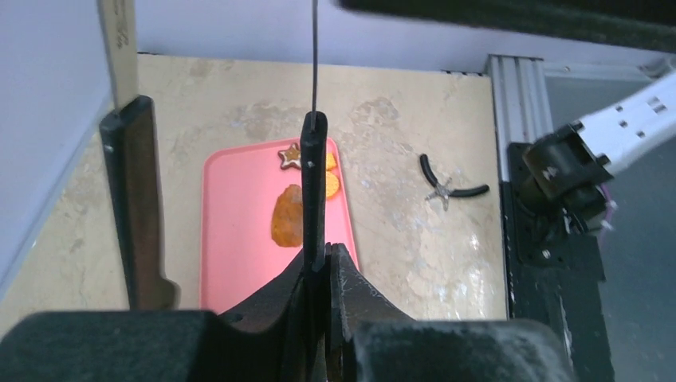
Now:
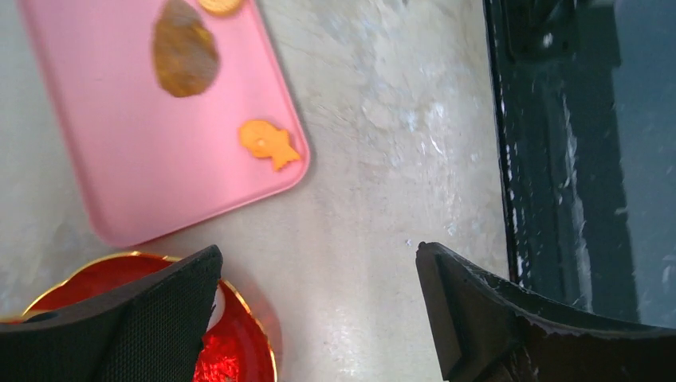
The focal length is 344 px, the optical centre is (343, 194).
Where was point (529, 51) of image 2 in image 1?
[533, 258]
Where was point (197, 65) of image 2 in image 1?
[299, 229]
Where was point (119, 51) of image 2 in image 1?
[251, 209]
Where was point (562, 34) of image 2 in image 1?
[557, 252]
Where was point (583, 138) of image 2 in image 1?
[577, 334]
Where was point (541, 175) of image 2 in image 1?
hidden
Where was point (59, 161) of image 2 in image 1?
[190, 274]
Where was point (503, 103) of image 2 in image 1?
[513, 293]
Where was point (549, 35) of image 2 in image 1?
[547, 251]
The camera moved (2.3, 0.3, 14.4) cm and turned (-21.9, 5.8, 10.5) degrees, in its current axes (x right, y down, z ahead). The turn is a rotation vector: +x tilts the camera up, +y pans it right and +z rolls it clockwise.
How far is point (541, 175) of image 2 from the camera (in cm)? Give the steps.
Same point in image 1: hidden, so can't triangulate
Estimated depth ~ 33.7 cm
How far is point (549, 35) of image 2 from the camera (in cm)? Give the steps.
Same point in image 1: (547, 251)
Lens distortion: small
With the camera's turn undone = (547, 251) rotated by (21.9, -5.8, -10.5) degrees = (502, 84)
Parallax in y = 84 - 35 = 49 px
Pixels from centre = 84 - 194 = -110 px
Depth = (focal length * move down - pixels from centre * move ahead) / parallax = (344 * 0.3 - (-110) * 14.4) / 49 = (103.2 - (-1584)) / 49 = 1687.2 / 49 = 34.4 cm
